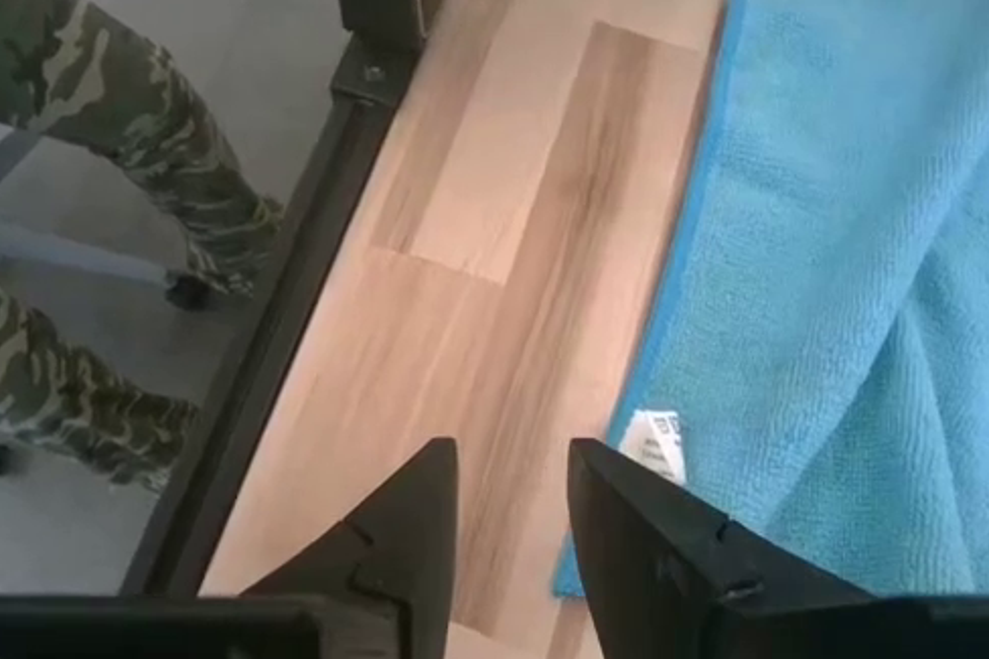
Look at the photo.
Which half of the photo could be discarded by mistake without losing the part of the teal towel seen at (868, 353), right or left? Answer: left
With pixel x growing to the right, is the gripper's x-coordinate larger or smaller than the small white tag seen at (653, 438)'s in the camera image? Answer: smaller
